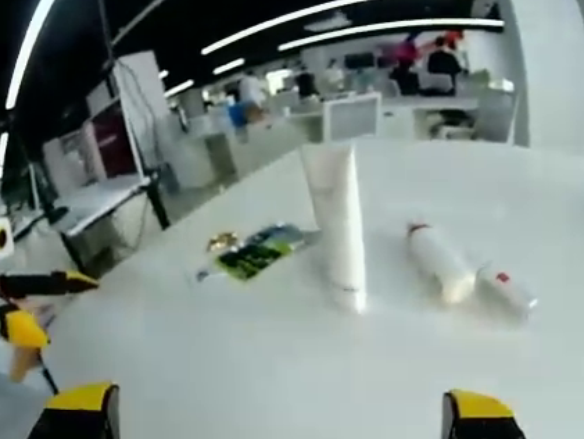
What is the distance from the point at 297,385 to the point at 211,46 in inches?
227.94

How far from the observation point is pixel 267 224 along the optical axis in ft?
1.939

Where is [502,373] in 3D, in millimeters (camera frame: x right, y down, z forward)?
(198, 130, 191)

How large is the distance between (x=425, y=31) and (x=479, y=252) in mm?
4879

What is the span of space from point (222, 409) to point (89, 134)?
950 millimetres

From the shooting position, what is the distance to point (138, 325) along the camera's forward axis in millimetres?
373

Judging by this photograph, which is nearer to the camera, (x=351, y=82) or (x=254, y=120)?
(x=254, y=120)

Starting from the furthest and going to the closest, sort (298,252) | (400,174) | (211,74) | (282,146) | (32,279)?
(211,74) → (282,146) → (400,174) → (298,252) → (32,279)

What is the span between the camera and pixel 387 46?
3973 millimetres

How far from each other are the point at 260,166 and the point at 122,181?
241.7cm

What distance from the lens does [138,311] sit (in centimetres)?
40.8

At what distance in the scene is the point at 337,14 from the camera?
3.959m

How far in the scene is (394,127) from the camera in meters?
2.217

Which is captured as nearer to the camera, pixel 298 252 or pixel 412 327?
pixel 412 327

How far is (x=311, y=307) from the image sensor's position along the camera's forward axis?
34.1cm

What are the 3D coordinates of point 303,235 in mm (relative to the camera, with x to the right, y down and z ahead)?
(19, 27, 507)

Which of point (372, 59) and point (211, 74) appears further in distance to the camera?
point (211, 74)

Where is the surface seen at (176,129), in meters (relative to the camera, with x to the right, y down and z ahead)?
(-1.602, -1.318, 3.839)

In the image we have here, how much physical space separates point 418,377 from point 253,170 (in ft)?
10.188

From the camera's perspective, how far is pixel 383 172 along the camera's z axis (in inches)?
28.33

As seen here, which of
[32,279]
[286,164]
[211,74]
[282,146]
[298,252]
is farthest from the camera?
[211,74]

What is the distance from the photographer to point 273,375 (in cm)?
25.9

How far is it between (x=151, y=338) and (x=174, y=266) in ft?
0.636
